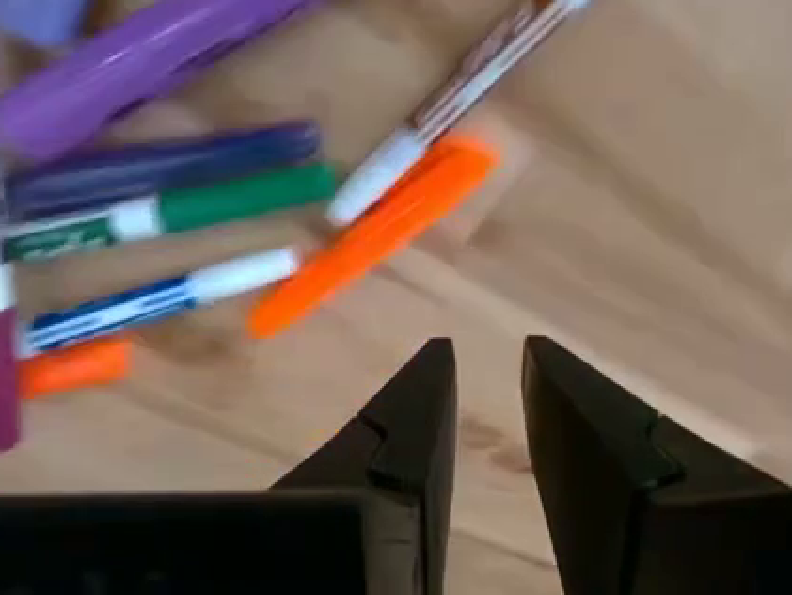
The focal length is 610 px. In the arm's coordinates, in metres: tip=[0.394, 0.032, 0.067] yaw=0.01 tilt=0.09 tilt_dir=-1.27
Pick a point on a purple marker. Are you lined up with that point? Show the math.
Purple marker: pixel (143, 57)
Going straight down, the gripper lands at: (462, 209)
Error right in the picture ≈ -0.076 m
Error up in the picture ≈ 0.045 m
Picture right, in the arm's axes = (cos(yaw), sin(yaw)) = (cos(0.01), sin(0.01)) = (1.000, 0.010)
Picture up, in the arm's axes = (-sin(yaw), cos(yaw)) = (-0.010, 1.000)
Move = error right × picture right + error up × picture up = -0.076 × (1.000, 0.010) + 0.045 × (-0.010, 1.000) = (-0.076, 0.044) m
Goal = tip + move = (0.394, 0.032) + (-0.076, 0.044) = (0.318, 0.076) m
Distance to move = √((-0.076)² + 0.044²) = 0.088 m
Lined up (within 0.02 m)? 0.088 ≥ 0.02, so no
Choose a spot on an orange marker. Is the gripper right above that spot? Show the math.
Orange marker: pixel (431, 191)
Going straight down, the gripper lands at: (462, 209)
Error right in the picture ≈ -0.009 m
Error up in the picture ≈ 0.008 m
Picture right, in the arm's axes = (cos(yaw), sin(yaw)) = (cos(0.01), sin(0.01)) = (1.000, 0.010)
Picture up, in the arm's axes = (-sin(yaw), cos(yaw)) = (-0.010, 1.000)
Move = error right × picture right + error up × picture up = -0.009 × (1.000, 0.010) + 0.008 × (-0.010, 1.000) = (-0.009, 0.008) m
Goal = tip + move = (0.394, 0.032) + (-0.009, 0.008) = (0.385, 0.040) m
Distance to move = √((-0.009)² + 0.008²) = 0.012 m
Lined up (within 0.02 m)? 0.012 < 0.02, so yes
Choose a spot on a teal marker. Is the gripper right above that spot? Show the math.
Teal marker: pixel (172, 211)
Going straight down, the gripper lands at: (462, 209)
Error right in the picture ≈ -0.079 m
Error up in the picture ≈ 0.005 m
Picture right, in the arm's axes = (cos(yaw), sin(yaw)) = (cos(0.01), sin(0.01)) = (1.000, 0.010)
Picture up, in the arm's axes = (-sin(yaw), cos(yaw)) = (-0.010, 1.000)
Move = error right × picture right + error up × picture up = -0.079 × (1.000, 0.010) + 0.005 × (-0.010, 1.000) = (-0.079, 0.004) m
Goal = tip + move = (0.394, 0.032) + (-0.079, 0.004) = (0.315, 0.036) m
Distance to move = √((-0.079)² + 0.004²) = 0.079 m
Lined up (within 0.02 m)? 0.079 ≥ 0.02, so no
